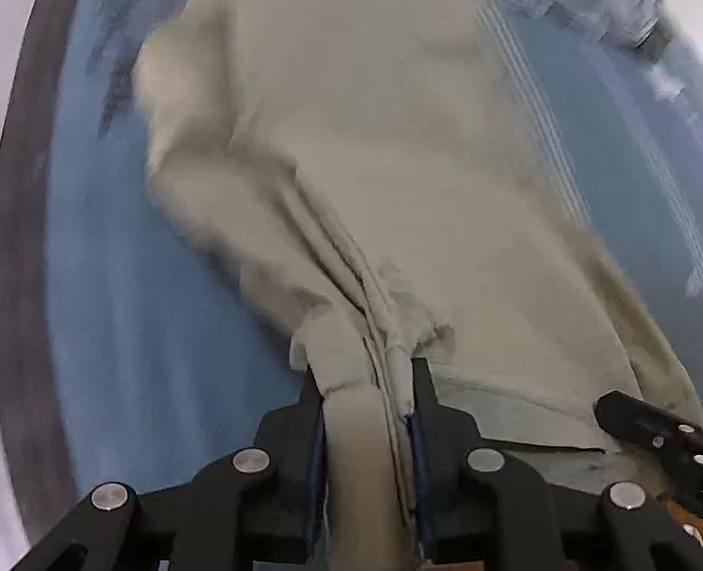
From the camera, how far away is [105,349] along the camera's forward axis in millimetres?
206

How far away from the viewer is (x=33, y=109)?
23.1 cm

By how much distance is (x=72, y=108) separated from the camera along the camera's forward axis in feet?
0.786

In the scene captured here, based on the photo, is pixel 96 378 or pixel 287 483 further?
pixel 96 378

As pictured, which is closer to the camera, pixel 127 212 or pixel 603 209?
pixel 127 212

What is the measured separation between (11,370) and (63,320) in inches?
1.54

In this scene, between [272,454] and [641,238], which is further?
[641,238]

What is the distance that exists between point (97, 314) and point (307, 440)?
0.562 ft

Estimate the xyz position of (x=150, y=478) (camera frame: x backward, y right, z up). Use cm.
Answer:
(-19.3, -9.5, -9.2)

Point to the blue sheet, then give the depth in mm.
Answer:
(108,193), 231 mm

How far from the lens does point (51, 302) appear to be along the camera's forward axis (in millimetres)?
203

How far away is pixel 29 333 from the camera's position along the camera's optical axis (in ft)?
0.634

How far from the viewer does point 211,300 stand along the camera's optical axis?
9.16 inches

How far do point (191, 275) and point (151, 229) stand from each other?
0.114ft

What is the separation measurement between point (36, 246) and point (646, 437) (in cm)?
29.4

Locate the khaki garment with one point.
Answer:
[350, 145]

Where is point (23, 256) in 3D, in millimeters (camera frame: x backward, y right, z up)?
(-203, -174, 11)

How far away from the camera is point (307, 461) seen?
0.080 m

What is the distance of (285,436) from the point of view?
88 mm
